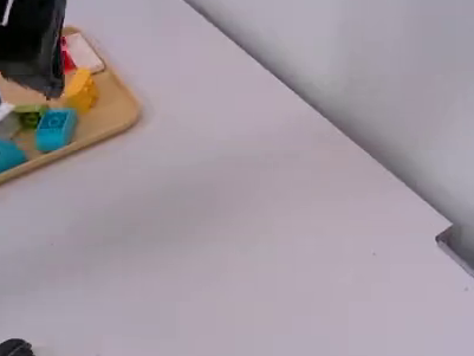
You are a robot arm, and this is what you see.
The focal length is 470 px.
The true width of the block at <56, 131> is 0.039 meters.
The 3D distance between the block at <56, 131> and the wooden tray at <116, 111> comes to 0.081 meters.
